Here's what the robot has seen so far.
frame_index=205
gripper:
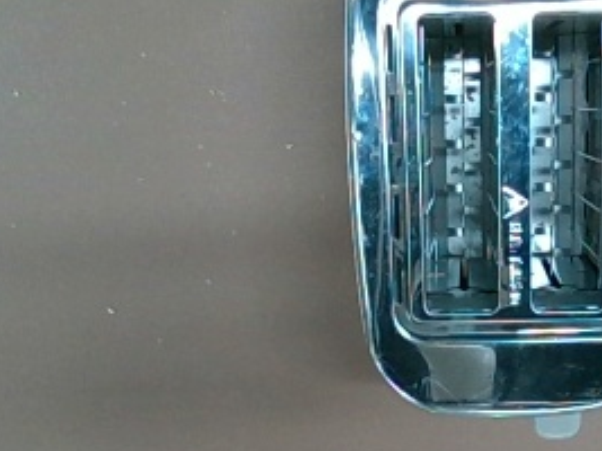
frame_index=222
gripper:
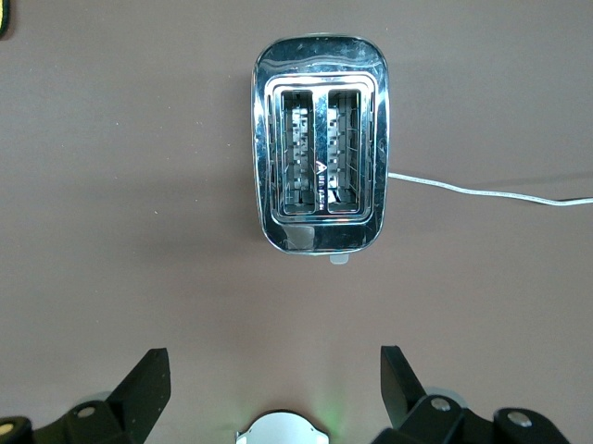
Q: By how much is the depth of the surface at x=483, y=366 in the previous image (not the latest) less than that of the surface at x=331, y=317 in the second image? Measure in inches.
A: 9.5in
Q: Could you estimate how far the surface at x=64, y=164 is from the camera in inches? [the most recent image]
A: 23.2in
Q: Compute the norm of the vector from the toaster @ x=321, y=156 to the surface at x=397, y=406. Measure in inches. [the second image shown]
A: 12.4in
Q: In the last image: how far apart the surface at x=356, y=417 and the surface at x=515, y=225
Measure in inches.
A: 18.7in
